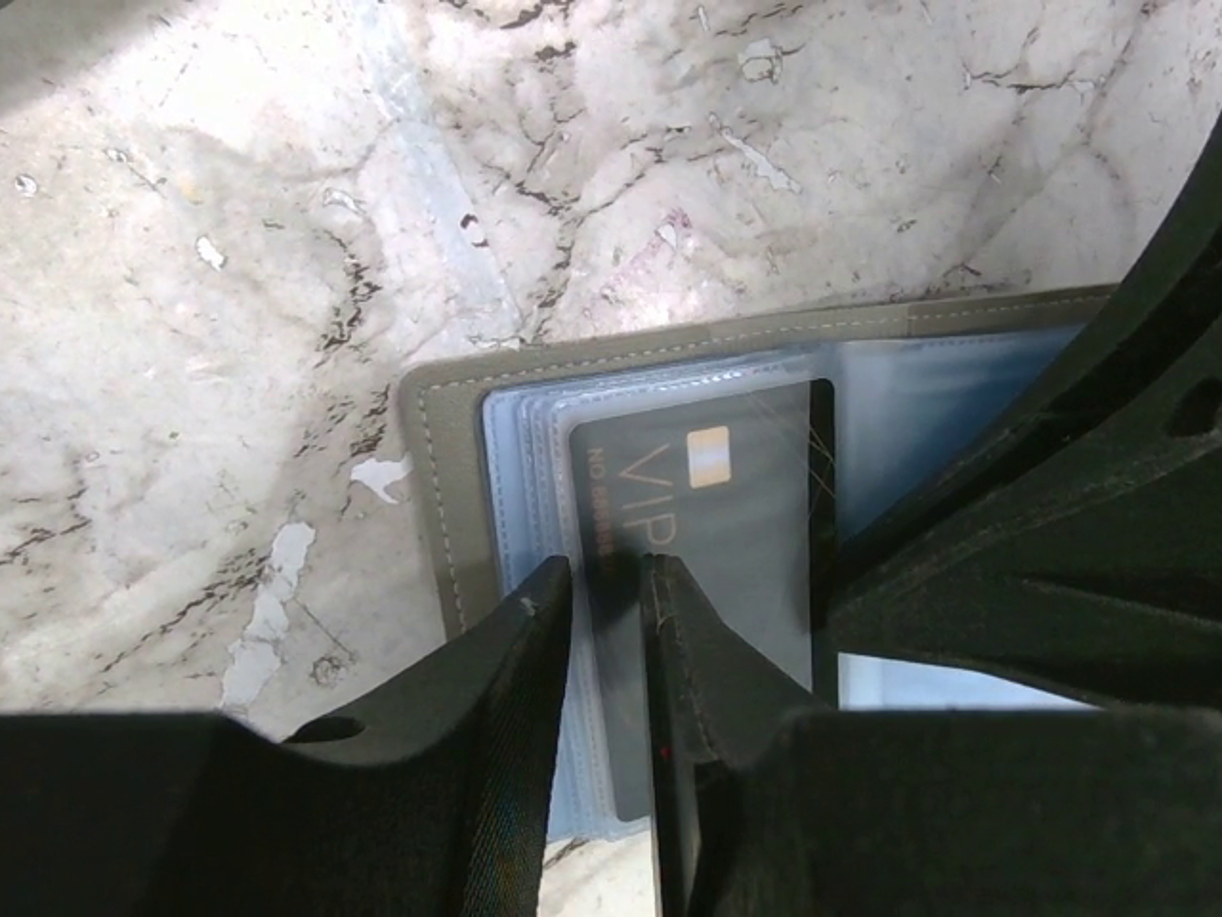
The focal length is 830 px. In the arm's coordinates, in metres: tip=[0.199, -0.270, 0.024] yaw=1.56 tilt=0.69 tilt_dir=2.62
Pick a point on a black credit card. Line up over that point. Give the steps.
Black credit card: pixel (707, 472)
Going straight down, the gripper lands at: (594, 560)
Gap right in the picture ≈ 0.023 m
Gap up in the picture ≈ 0.015 m
Picture right, in the arm's axes = (cos(yaw), sin(yaw)) = (cos(1.56), sin(1.56)) = (0.011, 1.000)
Picture up, in the arm's axes = (-sin(yaw), cos(yaw)) = (-1.000, 0.011)
Move = gap right × picture right + gap up × picture up = 0.023 × (0.011, 1.000) + 0.015 × (-1.000, 0.011) = (-0.015, 0.023) m
Goal = tip + move = (0.199, -0.270) + (-0.015, 0.023) = (0.184, -0.247) m
Length of the move = √((-0.015)² + 0.023²) = 0.027 m
Lined up before moving (within 0.02 m)? 0.027 ≥ 0.02, so no
